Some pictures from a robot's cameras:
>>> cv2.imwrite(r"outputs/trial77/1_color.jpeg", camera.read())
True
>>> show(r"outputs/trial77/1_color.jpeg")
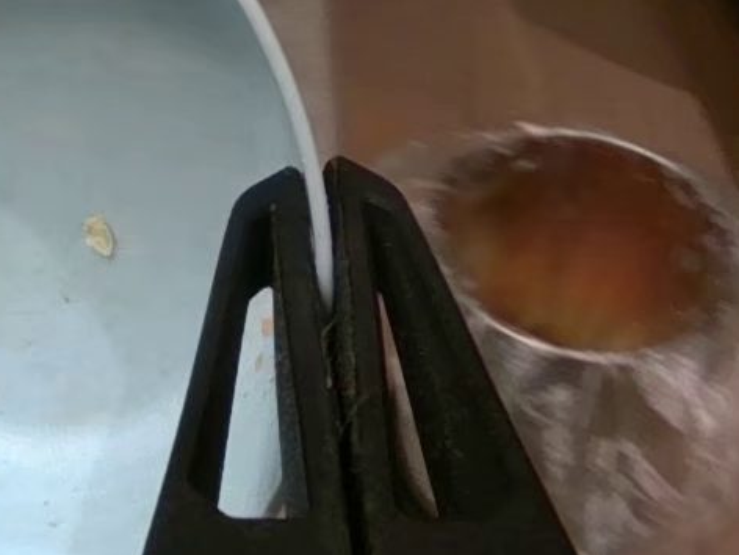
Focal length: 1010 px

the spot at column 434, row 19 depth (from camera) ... 4.4ft
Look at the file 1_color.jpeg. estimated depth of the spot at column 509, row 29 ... 4.3ft
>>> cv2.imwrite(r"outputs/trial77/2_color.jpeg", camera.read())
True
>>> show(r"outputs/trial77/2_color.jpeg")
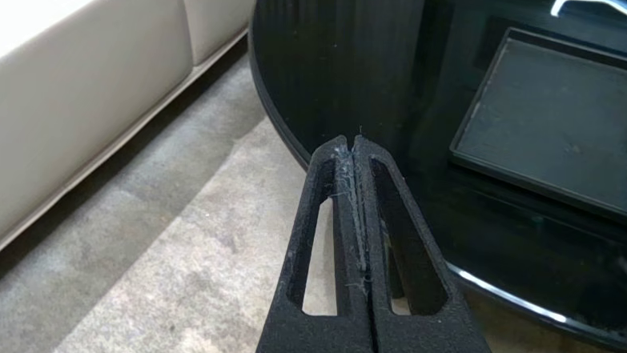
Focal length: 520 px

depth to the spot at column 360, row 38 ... 2.2ft
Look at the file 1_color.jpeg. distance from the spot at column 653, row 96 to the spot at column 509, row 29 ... 0.7ft
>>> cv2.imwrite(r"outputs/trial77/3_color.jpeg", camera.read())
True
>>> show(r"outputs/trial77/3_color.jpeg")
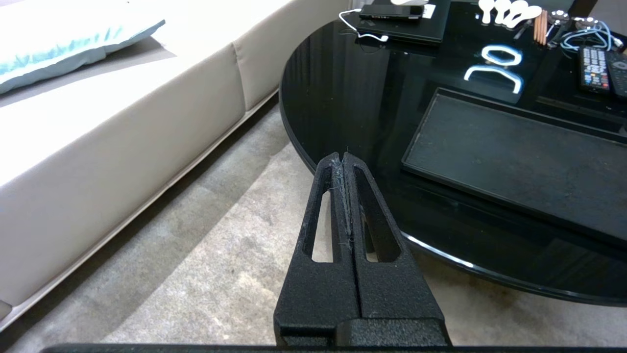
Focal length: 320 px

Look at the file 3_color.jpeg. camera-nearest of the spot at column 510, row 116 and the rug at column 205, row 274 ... the spot at column 510, row 116
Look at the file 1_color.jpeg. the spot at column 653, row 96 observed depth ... 4.1ft
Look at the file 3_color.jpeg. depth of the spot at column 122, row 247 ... 3.0ft
